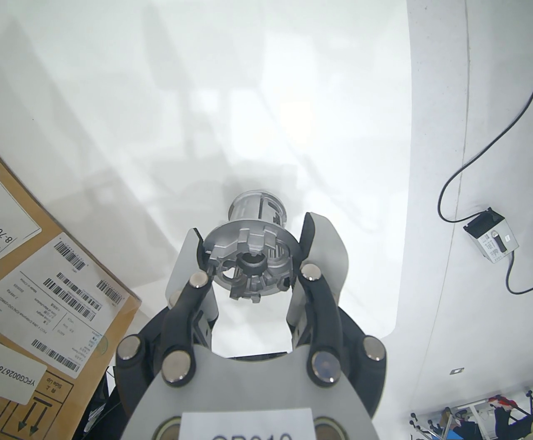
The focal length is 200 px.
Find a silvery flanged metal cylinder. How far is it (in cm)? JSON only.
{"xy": [252, 251], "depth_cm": 9.9}
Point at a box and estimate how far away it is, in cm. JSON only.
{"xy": [65, 312], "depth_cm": 17.5}
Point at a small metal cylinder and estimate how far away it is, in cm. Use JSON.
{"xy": [250, 210], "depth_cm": 12.9}
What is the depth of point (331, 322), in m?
0.07
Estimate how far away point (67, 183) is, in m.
0.17
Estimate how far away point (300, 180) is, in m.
0.16
